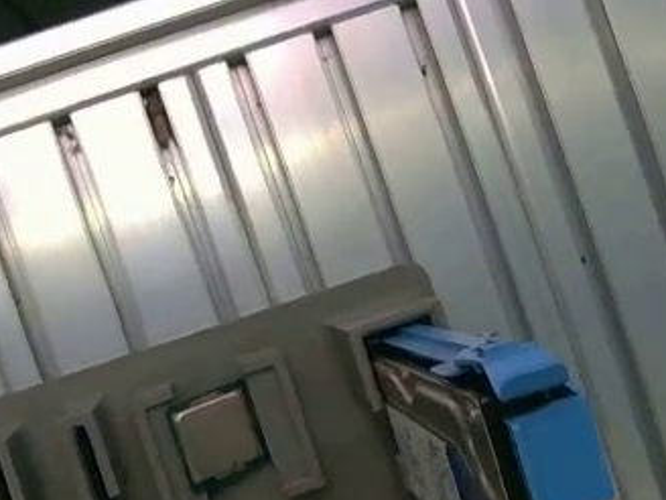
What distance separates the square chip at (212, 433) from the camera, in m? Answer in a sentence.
The square chip at (212, 433) sits about 0.324 metres away.
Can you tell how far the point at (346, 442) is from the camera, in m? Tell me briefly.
About 0.340 metres.
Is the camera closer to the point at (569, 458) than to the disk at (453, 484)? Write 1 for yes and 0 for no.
1
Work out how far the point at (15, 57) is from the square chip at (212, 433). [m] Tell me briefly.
Roughly 0.180 metres in a straight line.
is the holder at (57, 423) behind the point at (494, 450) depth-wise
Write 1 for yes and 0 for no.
1
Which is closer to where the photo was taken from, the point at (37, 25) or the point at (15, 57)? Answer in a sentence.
The point at (15, 57) is nearer.
